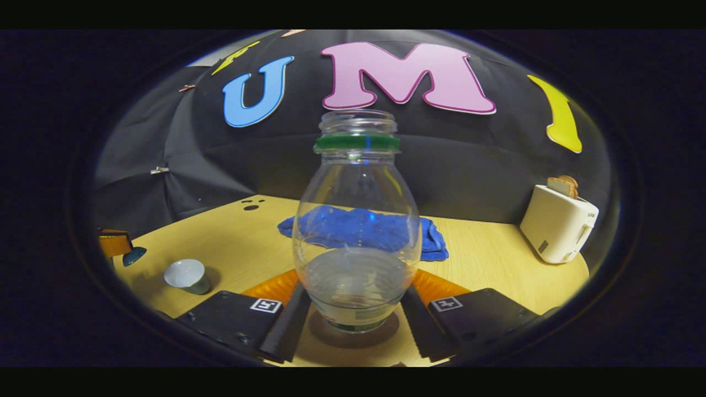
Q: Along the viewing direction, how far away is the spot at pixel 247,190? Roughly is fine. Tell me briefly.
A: 660 mm from the camera.
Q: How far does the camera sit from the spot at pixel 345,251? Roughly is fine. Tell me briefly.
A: About 74 mm from the camera.
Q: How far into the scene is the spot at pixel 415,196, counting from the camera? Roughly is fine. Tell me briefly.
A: 425 mm.
